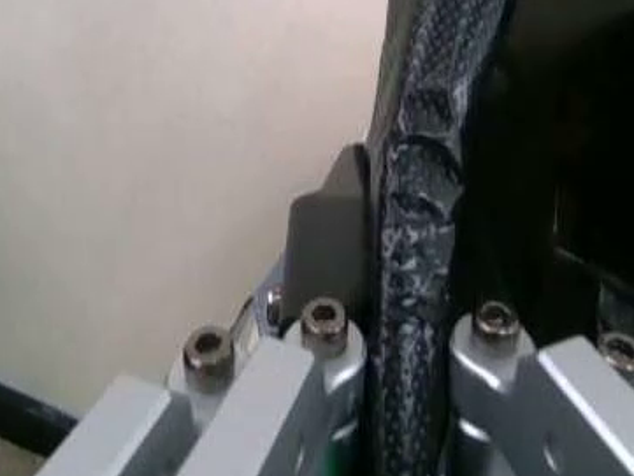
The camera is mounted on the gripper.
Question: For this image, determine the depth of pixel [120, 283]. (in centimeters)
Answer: ~49.4 centimeters

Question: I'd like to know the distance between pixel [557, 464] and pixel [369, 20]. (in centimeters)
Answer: ~33.4 centimeters

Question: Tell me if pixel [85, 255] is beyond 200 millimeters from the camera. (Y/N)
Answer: Y

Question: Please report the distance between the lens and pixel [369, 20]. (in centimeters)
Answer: ~38.3 centimeters

